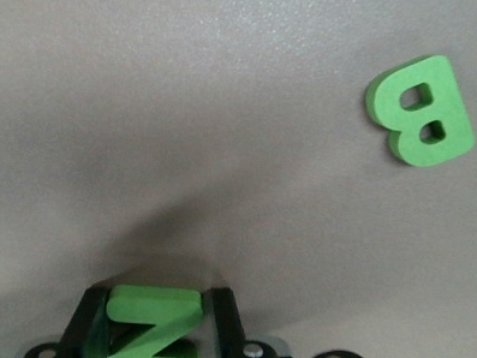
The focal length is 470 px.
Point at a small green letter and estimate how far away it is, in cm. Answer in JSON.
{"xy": [431, 131], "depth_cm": 14.2}
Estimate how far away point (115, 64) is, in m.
0.143
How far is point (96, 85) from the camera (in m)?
0.144
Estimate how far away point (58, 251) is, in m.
0.152
